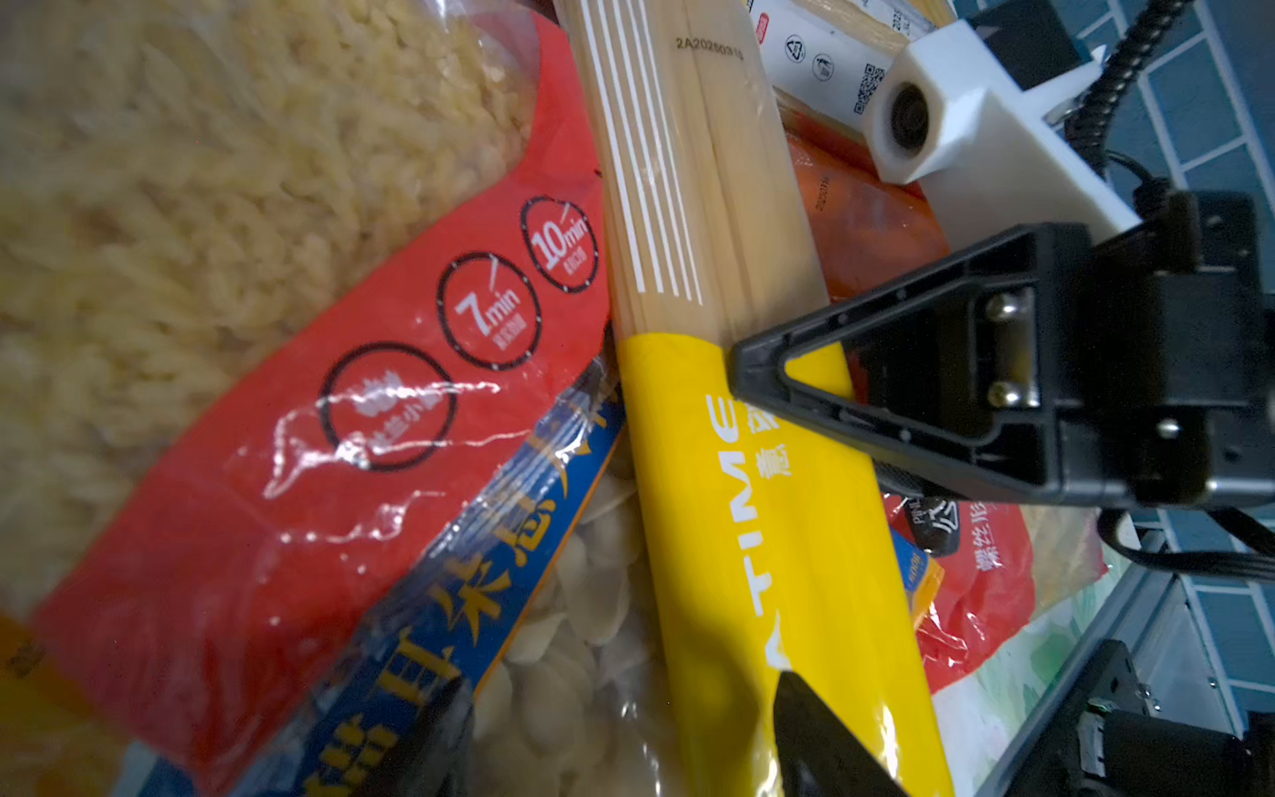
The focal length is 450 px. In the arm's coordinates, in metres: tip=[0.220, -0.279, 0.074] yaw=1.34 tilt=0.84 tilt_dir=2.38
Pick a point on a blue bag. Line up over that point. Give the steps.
Blue bag: at (551, 619)
Going straight down, the gripper lands at: (573, 673)
Gap right in the picture ≈ -0.007 m
Gap up in the picture ≈ 0.012 m
Picture right, in the arm's axes = (cos(yaw), sin(yaw)) = (cos(1.34), sin(1.34)) = (0.229, 0.973)
Picture up, in the arm's axes = (-sin(yaw), cos(yaw)) = (-0.973, 0.229)
Move = gap right × picture right + gap up × picture up = -0.007 × (0.229, 0.973) + 0.012 × (-0.973, 0.229) = (-0.013, -0.004) m
Target = tip + move = (0.220, -0.279) + (-0.013, -0.004) = (0.207, -0.283) m
Length of the move = √((-0.013)² + (-0.004)²) = 0.014 m
Lined up before the move (within 0.02 m)? 0.014 < 0.02, so yes
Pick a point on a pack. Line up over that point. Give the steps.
Pack: at (759, 483)
Going straight down, the gripper lands at: (573, 673)
Gap right in the picture ≈ 0.037 m
Gap up in the picture ≈ 0.043 m
Picture right, in the arm's axes = (cos(yaw), sin(yaw)) = (cos(1.34), sin(1.34)) = (0.229, 0.973)
Picture up, in the arm's axes = (-sin(yaw), cos(yaw)) = (-0.973, 0.229)
Move = gap right × picture right + gap up × picture up = 0.037 × (0.229, 0.973) + 0.043 × (-0.973, 0.229) = (-0.033, 0.046) m
Target = tip + move = (0.220, -0.279) + (-0.033, 0.046) = (0.187, -0.233) m
Length of the move = √((-0.033)² + 0.046²) = 0.057 m
Lined up before the move (within 0.02 m)? 0.057 ≥ 0.02, so no
